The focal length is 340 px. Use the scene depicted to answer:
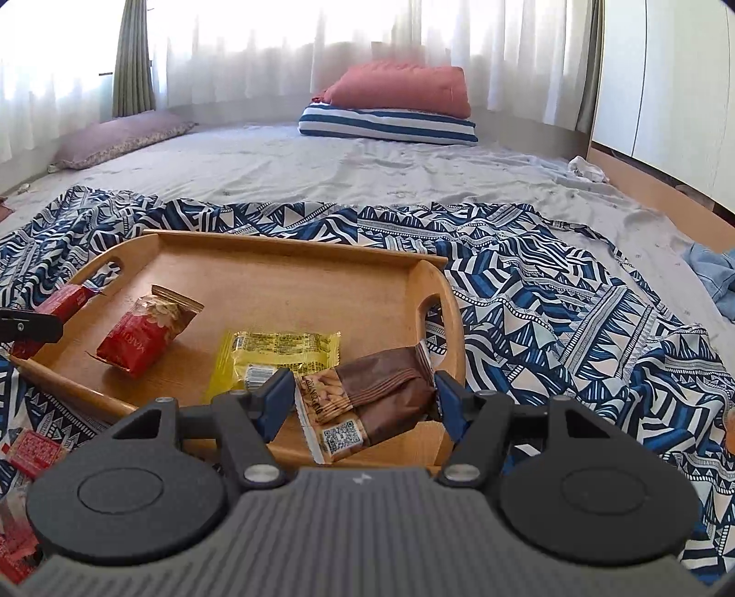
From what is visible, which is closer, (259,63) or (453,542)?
(453,542)

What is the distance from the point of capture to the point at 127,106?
1.216 metres

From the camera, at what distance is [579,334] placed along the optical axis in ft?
0.928

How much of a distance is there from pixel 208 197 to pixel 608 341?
0.605m

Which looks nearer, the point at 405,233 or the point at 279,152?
the point at 405,233

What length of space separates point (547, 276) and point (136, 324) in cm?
42.6

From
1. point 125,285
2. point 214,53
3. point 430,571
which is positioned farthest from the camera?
point 214,53

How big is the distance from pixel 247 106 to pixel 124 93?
670 mm

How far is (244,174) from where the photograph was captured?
0.670 meters

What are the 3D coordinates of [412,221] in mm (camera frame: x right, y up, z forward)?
(68, 99, 462)

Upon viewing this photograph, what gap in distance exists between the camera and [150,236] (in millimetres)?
359

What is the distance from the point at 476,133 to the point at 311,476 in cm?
159.1

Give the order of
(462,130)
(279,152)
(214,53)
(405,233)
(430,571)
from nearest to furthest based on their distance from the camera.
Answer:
(430,571), (405,233), (279,152), (462,130), (214,53)

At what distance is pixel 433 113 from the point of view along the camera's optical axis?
1096 millimetres

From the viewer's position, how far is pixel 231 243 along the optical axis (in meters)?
0.367

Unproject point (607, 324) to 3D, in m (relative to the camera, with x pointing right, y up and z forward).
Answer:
(0.263, -0.034, 0.300)

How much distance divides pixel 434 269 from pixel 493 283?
74 mm

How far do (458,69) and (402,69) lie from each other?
9.10 inches

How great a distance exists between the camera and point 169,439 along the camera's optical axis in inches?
2.51

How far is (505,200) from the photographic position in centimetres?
61.6

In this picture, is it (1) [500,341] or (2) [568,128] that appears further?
(2) [568,128]

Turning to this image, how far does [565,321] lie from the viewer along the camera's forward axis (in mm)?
307

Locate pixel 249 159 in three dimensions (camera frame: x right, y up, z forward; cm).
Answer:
(-29.2, 34.2, 79.9)
